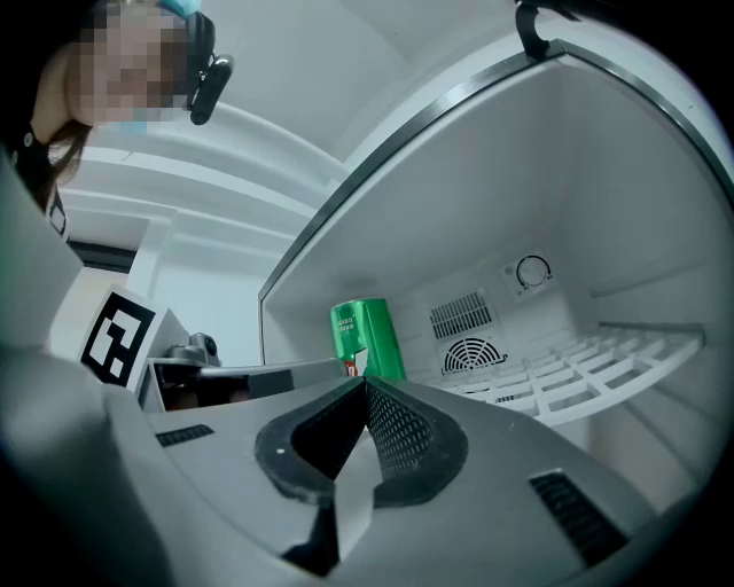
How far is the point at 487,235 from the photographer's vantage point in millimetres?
162

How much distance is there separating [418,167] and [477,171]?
44mm

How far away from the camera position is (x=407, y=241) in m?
0.154

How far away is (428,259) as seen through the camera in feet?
0.630

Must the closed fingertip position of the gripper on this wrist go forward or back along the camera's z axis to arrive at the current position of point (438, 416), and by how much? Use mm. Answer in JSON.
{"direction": "back", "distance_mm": 48}

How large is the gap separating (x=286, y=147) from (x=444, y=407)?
978 mm

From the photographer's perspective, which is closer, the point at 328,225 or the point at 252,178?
the point at 328,225

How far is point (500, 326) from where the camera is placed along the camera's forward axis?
19.8cm

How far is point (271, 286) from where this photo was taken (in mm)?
202

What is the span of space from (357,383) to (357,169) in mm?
143

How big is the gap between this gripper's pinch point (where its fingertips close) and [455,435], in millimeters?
71

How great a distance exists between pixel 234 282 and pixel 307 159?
706 millimetres

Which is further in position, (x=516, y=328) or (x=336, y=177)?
(x=336, y=177)

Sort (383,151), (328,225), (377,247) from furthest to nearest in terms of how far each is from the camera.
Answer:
(377,247)
(328,225)
(383,151)

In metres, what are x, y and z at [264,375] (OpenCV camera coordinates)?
(-0.055, 0.045, 0.080)

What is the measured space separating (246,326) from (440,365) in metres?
0.836

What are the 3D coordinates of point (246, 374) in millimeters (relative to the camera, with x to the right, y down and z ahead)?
(-64, 43, 75)

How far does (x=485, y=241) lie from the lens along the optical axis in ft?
0.567

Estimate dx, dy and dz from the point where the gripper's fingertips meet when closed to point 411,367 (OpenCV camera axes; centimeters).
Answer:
(8.4, 7.7, 17.7)

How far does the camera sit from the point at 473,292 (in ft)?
0.751

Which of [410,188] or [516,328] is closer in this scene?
[410,188]

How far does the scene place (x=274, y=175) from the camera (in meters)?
0.707

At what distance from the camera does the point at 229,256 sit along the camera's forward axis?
2.495ft

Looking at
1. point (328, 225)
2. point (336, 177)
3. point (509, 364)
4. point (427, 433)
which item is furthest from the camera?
point (336, 177)

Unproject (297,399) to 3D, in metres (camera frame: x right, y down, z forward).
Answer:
(-0.034, 0.052, 0.073)

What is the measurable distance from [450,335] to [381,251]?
174 millimetres

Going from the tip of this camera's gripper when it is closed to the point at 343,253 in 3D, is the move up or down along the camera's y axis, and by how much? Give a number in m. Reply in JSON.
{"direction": "up", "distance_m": 0.089}
